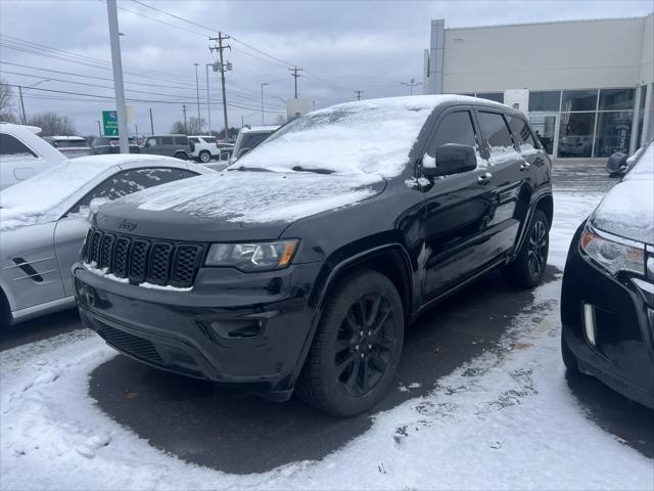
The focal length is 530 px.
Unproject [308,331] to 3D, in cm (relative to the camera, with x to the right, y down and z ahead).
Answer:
(-9, 41, 254)

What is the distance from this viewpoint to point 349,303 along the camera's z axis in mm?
2748

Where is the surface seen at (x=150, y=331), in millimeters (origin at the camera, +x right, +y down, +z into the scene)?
(-869, 425, 2609)

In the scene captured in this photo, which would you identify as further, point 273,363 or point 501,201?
point 501,201

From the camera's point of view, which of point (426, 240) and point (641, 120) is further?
point (641, 120)

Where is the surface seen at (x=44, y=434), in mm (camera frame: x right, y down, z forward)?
(-1556, 1038, 2916)

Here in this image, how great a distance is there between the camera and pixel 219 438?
2867mm

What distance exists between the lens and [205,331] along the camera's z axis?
2459mm

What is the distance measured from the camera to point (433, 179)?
3439 mm

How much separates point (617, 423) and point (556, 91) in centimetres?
2366

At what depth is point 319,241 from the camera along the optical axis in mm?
2568

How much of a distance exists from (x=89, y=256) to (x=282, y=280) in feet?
4.74

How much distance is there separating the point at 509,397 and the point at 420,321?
4.54 feet

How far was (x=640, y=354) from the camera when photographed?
2553 mm

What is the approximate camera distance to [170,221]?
268cm

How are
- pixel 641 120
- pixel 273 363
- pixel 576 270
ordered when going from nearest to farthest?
pixel 273 363 → pixel 576 270 → pixel 641 120

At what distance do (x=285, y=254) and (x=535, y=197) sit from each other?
3.30 m

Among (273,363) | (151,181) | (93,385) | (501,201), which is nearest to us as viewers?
(273,363)

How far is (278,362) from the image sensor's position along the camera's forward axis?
2.48 meters

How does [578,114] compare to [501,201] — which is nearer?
[501,201]

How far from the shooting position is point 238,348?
2457 mm

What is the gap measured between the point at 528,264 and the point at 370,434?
2973mm

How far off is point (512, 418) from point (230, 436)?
1.56 metres
